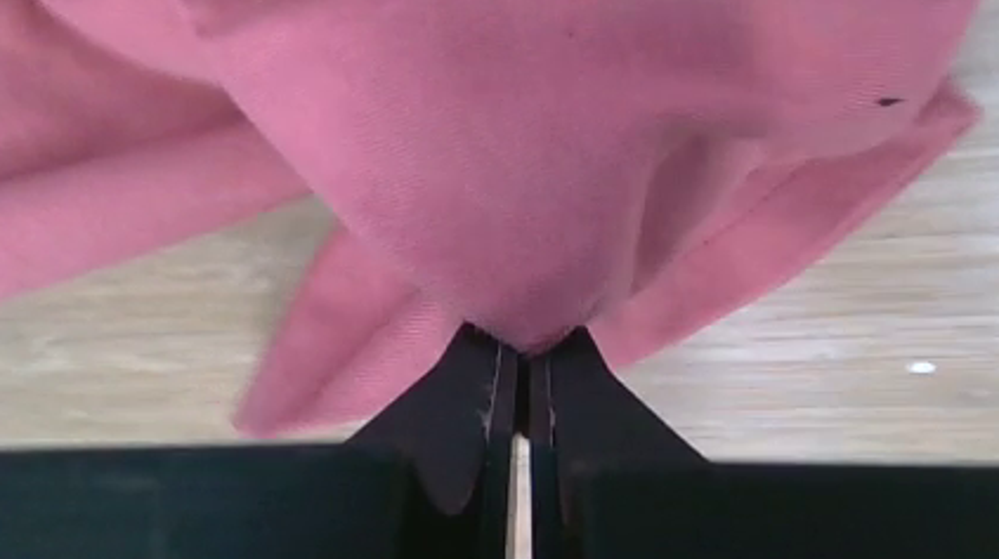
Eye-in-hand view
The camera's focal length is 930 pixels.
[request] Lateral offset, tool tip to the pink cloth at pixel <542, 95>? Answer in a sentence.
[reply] Compared with the fingertips, the pink cloth at pixel <542, 95> sits off to the side by 2 mm to the right.
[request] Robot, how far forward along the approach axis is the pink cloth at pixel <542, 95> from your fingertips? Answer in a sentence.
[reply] Counting only the direction the gripper points, the pink cloth at pixel <542, 95> is ahead of the jaw tips by 21 mm.
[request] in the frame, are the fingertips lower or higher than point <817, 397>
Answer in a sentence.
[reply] In the frame, the fingertips appear higher than point <817, 397>.
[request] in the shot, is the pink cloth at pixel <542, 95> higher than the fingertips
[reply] Yes.
